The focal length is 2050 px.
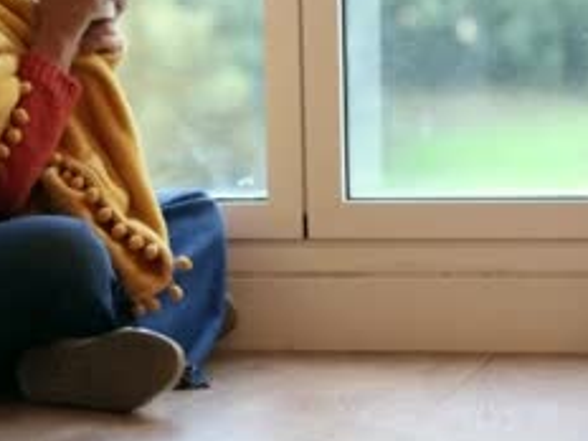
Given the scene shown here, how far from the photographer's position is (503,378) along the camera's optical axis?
2767 mm

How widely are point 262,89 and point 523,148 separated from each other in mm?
406

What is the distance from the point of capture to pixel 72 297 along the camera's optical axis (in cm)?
256

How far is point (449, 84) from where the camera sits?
10.1ft

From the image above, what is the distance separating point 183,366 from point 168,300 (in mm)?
321

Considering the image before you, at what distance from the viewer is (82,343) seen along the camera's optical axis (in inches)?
100

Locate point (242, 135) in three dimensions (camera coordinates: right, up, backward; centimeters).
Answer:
(-8, 13, -316)

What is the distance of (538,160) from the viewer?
3059mm

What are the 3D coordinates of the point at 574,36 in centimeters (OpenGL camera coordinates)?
(41, 27, -303)

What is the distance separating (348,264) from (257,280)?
0.14 m

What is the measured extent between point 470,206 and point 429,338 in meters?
0.20

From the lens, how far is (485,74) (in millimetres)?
3068

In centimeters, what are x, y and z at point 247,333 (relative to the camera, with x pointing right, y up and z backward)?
(-7, -17, -310)

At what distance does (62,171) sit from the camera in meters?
2.73

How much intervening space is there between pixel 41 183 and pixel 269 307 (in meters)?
0.51

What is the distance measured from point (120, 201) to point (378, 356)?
0.49 m

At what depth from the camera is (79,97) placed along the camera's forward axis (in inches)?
110

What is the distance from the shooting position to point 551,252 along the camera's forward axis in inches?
119
